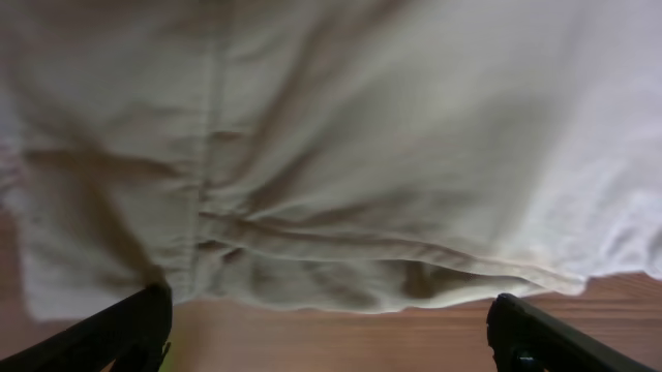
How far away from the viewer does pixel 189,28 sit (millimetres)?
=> 77 mm
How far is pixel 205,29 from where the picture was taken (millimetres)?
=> 77 mm
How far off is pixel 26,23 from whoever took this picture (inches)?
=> 2.8 in
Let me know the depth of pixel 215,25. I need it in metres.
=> 0.077 m
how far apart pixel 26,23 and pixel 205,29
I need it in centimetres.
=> 3.6 cm
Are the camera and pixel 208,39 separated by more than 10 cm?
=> No
